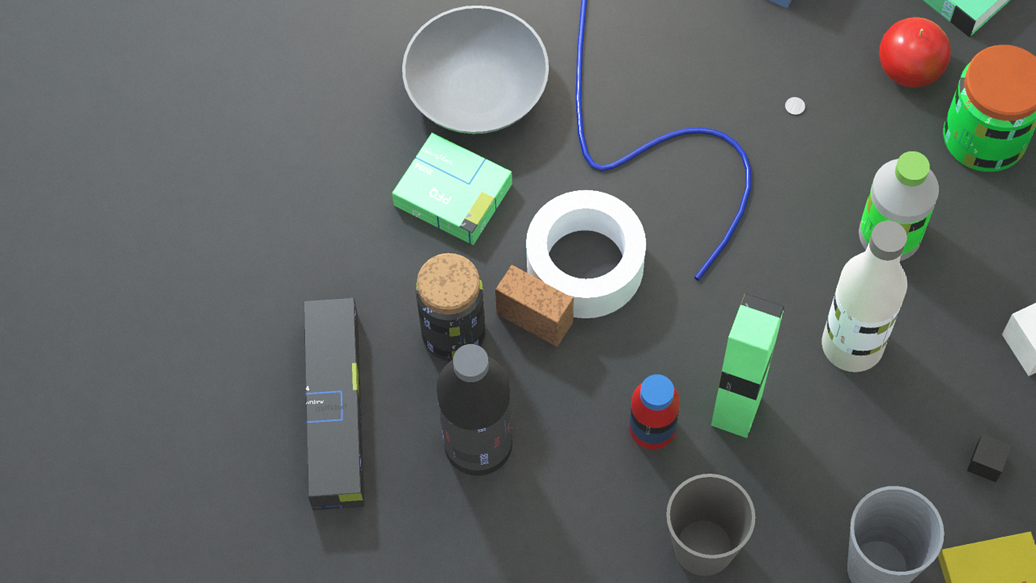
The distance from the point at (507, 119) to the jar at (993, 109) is 0.48 m.
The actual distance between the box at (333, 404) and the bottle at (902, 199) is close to 0.56 m.
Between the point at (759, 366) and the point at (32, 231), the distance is 0.75 m.
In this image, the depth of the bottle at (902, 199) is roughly 1.90 m.
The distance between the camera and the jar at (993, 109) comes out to 1.93 m.
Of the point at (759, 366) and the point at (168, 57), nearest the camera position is the point at (759, 366).
